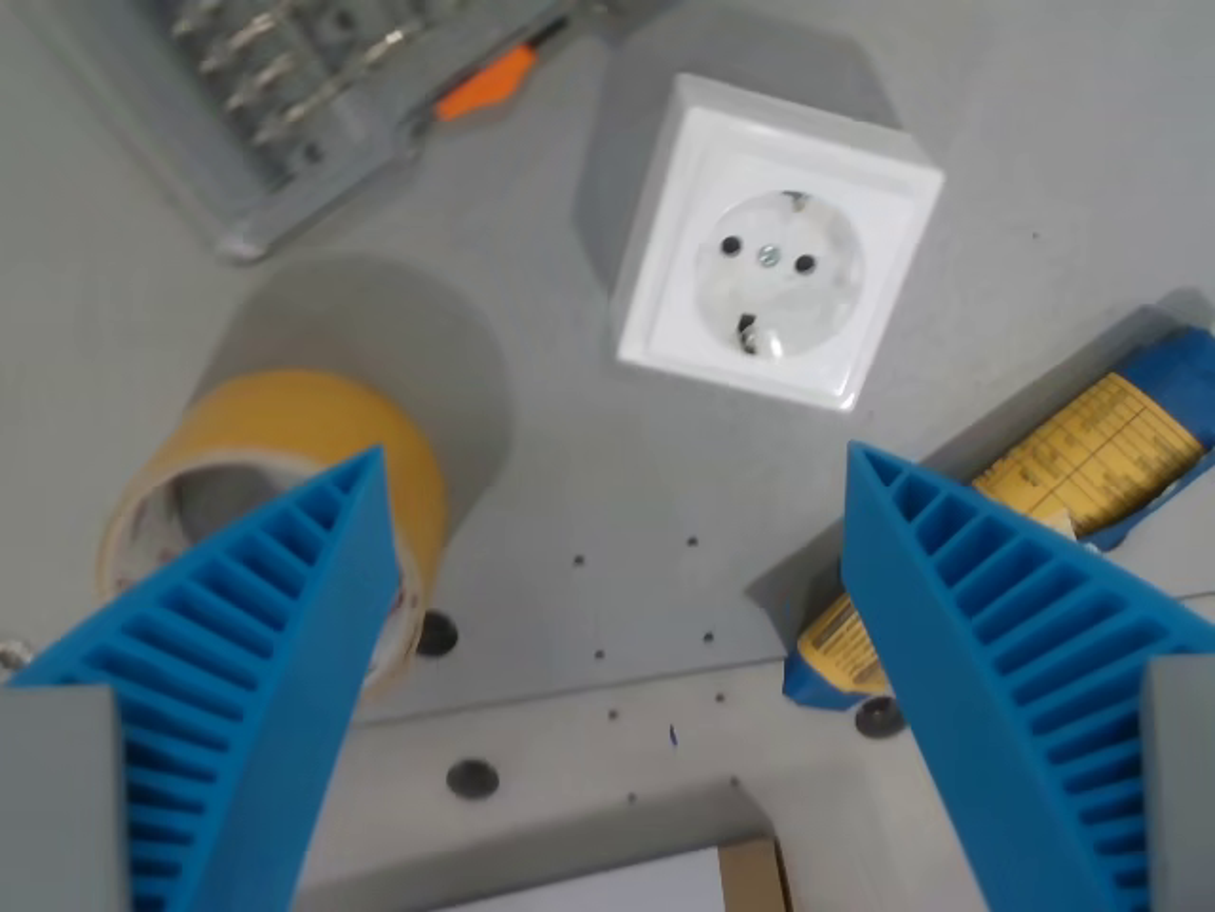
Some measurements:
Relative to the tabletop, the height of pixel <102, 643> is 224 millimetres.
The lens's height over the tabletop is 308 millimetres.
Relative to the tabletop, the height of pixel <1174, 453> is 31 millimetres.
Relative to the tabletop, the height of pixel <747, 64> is 0 millimetres.
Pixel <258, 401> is 23 millimetres above the tabletop.
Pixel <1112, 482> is 30 millimetres above the tabletop.
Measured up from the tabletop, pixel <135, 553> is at 34 millimetres.
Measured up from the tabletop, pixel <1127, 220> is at 0 millimetres.
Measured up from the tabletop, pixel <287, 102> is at 15 millimetres.
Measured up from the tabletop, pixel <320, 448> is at 44 millimetres.
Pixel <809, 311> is 41 millimetres above the tabletop.
